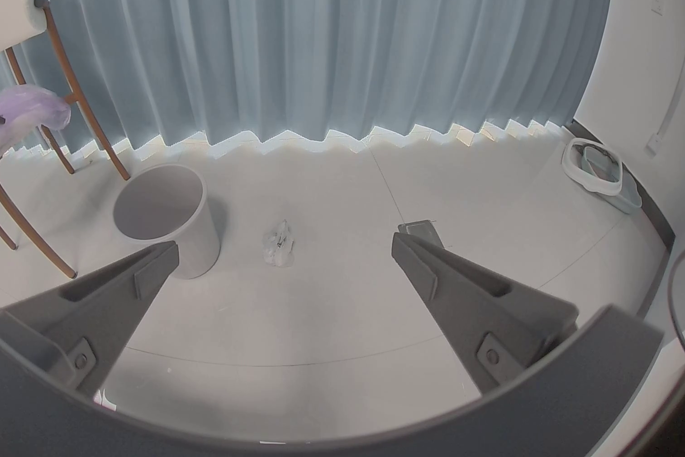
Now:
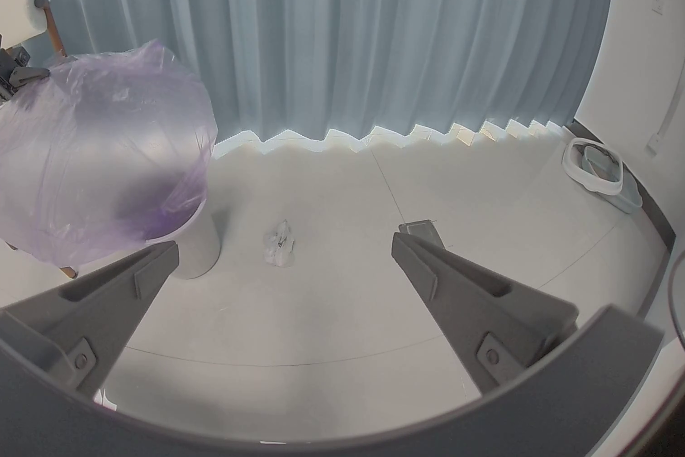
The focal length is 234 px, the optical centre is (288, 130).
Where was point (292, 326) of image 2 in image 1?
[292, 326]
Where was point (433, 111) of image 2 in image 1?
[432, 111]
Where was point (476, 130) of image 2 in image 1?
[476, 130]
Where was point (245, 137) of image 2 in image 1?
[244, 137]
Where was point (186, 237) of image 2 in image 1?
[185, 237]
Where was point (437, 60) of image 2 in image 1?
[436, 60]
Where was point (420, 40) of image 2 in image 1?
[419, 40]
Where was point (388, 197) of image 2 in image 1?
[388, 197]
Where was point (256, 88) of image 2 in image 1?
[256, 89]
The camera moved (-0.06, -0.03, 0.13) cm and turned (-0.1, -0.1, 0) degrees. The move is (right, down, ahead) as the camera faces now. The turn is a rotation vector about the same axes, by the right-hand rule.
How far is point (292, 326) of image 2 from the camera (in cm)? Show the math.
In image 1: (292, 326)
Lens distortion: too large to triangulate
Depth by eye: about 43.1 cm
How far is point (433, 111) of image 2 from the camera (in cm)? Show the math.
In image 1: (432, 111)
Lens distortion: too large to triangulate
Depth by eye: about 87.2 cm
